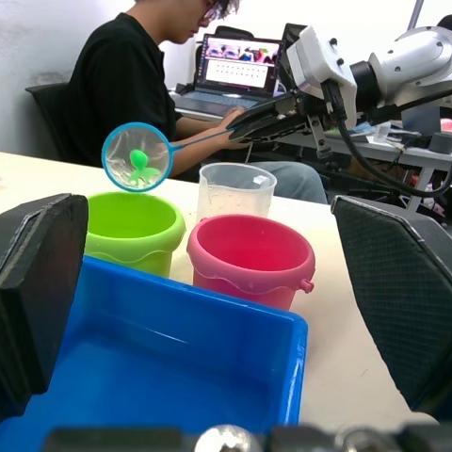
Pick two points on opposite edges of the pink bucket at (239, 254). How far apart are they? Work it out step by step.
True size ≈ 10.8 cm
Edges: (188, 241), (313, 274)
Apparent size = √((313 − 188)² + (274 − 241)²) = 129 px
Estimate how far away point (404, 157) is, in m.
1.066
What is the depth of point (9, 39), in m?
0.869
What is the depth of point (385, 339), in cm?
7.5
